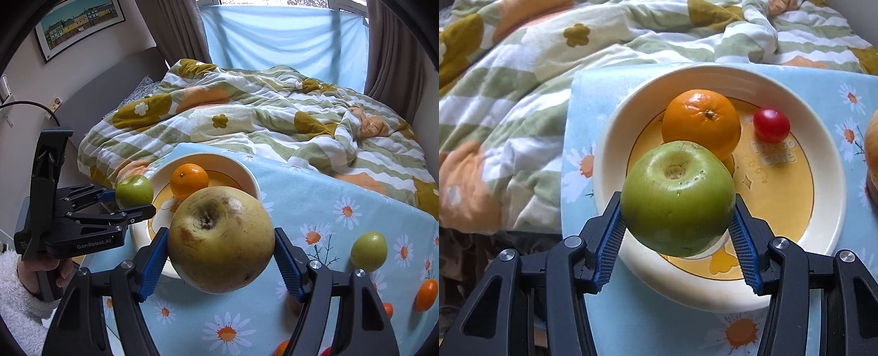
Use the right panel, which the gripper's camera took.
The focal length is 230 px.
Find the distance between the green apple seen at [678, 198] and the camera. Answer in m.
0.086

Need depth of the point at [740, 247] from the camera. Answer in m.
0.093

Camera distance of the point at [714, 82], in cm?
19.9

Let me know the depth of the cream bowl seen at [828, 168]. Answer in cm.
16.6

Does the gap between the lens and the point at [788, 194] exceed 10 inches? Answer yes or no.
no

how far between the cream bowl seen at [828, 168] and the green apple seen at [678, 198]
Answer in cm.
16.2

